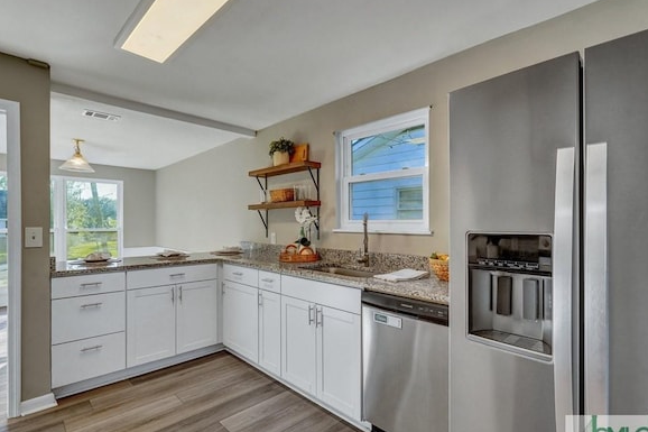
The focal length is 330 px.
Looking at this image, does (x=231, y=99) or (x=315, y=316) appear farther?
(x=231, y=99)

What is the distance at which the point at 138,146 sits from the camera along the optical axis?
15.1 feet

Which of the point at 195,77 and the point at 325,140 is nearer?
the point at 195,77

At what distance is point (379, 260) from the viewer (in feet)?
8.62

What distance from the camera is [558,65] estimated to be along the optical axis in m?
1.22

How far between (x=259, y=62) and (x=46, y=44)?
128 cm

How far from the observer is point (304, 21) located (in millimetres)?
1870

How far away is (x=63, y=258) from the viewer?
18.0 feet

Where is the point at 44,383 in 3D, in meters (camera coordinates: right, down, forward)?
(-1.95, 1.17, 2.29)

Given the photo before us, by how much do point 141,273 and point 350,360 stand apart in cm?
188

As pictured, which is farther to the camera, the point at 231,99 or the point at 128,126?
the point at 128,126

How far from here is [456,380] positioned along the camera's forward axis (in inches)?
58.0

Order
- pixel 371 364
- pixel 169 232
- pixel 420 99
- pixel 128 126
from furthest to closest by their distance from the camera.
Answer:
pixel 169 232 → pixel 128 126 → pixel 420 99 → pixel 371 364

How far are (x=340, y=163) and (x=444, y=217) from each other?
43.7 inches

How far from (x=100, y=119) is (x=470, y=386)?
12.7 ft

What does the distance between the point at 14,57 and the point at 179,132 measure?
1.76m

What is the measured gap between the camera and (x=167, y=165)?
5964 mm

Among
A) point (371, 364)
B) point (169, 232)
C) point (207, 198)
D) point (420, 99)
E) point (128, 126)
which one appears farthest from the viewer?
point (169, 232)

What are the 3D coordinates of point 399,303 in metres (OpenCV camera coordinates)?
(0.40, 0.47, 1.77)

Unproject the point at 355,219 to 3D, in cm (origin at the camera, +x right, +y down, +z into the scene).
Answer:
(28, 3, 294)

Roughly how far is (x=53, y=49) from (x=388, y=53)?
2.14 metres

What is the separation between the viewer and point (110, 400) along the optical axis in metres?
2.38

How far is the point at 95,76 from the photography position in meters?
2.51
